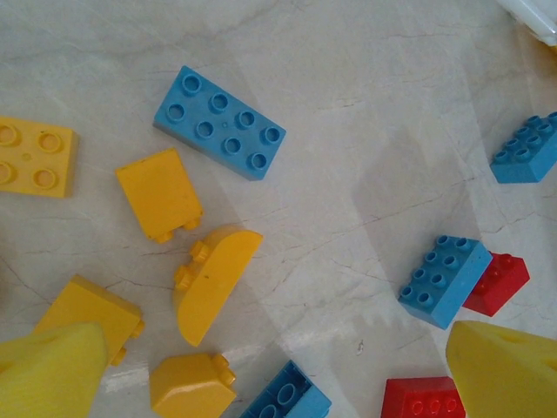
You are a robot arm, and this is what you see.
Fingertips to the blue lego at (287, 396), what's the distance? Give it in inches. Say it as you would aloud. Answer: Five inches.
